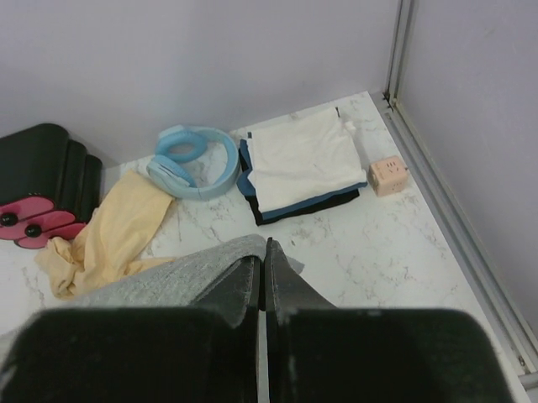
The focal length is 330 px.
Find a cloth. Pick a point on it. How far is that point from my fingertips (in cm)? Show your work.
Where the fingertips would meet: pixel (263, 248), depth: about 14.9 cm
Cloth: pixel (99, 258), depth: about 68.3 cm
Ahead = object depth - fingertip depth = 68.3 - 14.9 = 53.4 cm
Right of the fingertips: about -34.9 cm
Down from the fingertips: about 9.6 cm
Total distance = sqrt(ahead^2 + right^2 + down^2) = sqrt(53.4^2 + (-34.9)^2 + 9.6^2) = 64.5 cm
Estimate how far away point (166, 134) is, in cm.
74.7
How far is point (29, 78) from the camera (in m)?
0.622
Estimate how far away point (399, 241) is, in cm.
62.2
